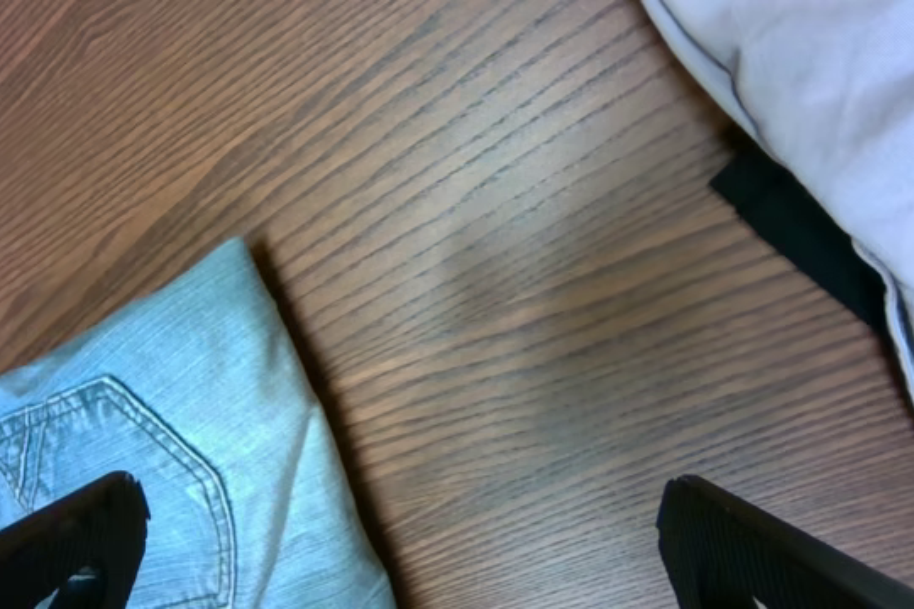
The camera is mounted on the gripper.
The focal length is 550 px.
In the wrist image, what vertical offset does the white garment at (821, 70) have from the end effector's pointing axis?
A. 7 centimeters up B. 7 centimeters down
A

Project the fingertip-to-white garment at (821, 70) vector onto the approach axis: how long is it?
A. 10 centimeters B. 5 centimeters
A

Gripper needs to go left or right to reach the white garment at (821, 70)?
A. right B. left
A

